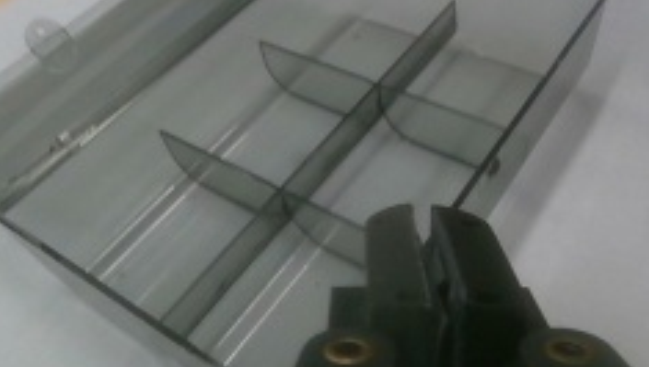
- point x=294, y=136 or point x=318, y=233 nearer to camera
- Depth-wise, of point x=294, y=136 and point x=318, y=233, the nearer is point x=318, y=233.
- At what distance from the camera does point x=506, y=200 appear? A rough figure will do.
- Point x=506, y=200 sits 8 in from the camera.
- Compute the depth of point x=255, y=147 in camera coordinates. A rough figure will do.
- In camera coordinates, point x=255, y=147 has a depth of 10 in.
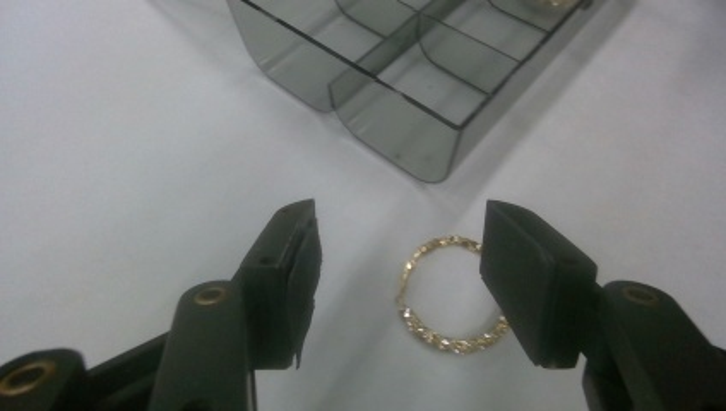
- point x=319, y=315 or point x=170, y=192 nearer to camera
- Depth-wise, of point x=319, y=315 and point x=170, y=192, the nearer is point x=319, y=315.
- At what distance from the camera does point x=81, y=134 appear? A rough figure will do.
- Point x=81, y=134 sits 7 in from the camera.
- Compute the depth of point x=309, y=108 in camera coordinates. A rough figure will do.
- In camera coordinates, point x=309, y=108 has a depth of 7 in.
